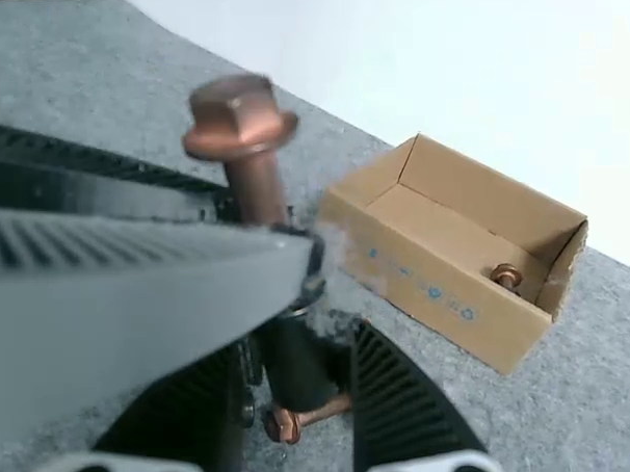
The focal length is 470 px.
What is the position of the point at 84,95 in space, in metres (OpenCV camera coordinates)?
(-0.213, -0.130, 0.440)

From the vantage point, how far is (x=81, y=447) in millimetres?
192

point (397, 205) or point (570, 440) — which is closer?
point (570, 440)

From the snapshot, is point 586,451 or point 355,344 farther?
point 586,451

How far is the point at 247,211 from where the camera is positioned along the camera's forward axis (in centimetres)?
9.0

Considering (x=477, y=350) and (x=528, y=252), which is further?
(x=528, y=252)

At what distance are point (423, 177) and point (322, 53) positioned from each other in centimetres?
19.3

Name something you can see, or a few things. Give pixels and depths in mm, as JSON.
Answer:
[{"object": "black sleeve", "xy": [292, 370], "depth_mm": 107}]

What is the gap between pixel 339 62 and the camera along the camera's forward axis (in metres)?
0.495

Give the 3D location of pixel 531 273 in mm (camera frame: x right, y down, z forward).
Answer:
(168, 29, 360)

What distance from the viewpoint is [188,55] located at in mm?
581

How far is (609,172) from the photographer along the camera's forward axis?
1.283 ft

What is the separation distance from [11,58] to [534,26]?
486mm

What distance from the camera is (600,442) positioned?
250mm

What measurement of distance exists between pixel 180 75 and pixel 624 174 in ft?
1.477

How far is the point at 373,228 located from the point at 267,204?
7.58 inches

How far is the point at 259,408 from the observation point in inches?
8.80

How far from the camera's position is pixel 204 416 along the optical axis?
0.082 meters
